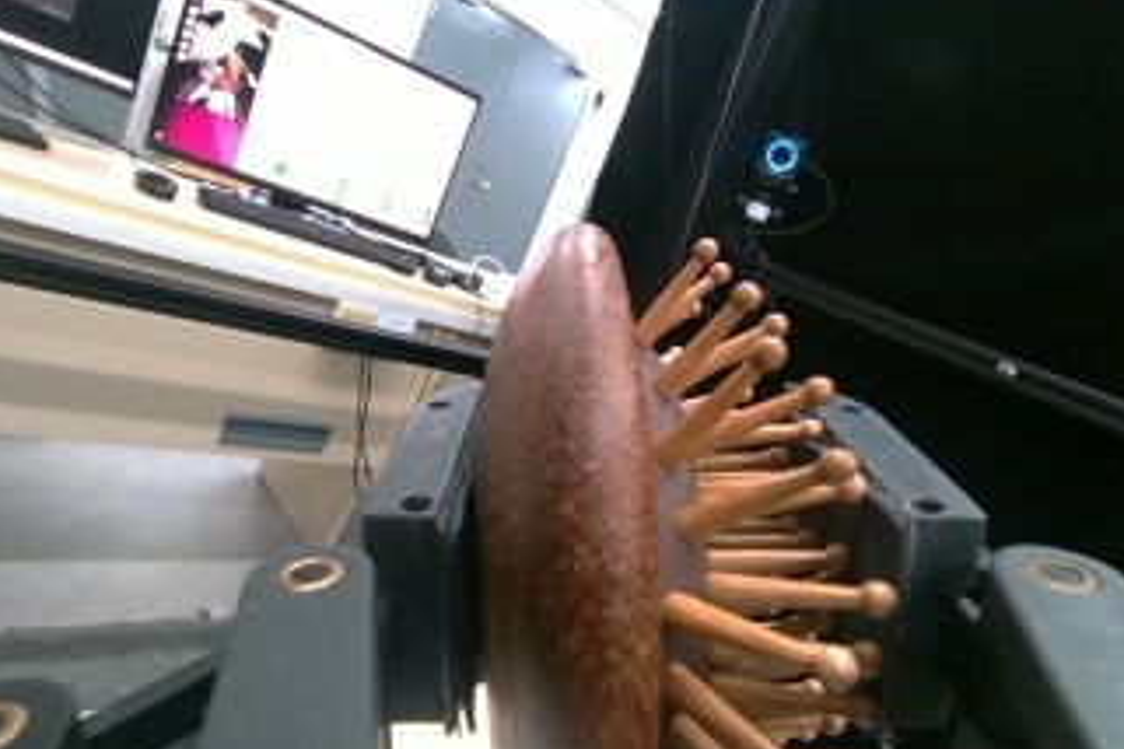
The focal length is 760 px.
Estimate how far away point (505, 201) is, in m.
5.363
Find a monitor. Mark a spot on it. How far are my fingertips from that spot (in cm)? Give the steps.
Where the fingertips would meet: pixel (626, 452), depth ≈ 11.4 cm
Monitor: pixel (295, 110), depth ≈ 155.3 cm
Ahead = object depth − fingertip depth = 155.3 − 11.4 = 143.9 cm
Right of the fingertips ≈ -55.6 cm
Down from the fingertips ≈ -60.8 cm
Total distance = √(ahead² + right² + down²) = √(143.9² + (-55.6)² + (-60.8)²) = 165.8 cm
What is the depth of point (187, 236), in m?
1.192
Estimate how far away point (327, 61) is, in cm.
154.9
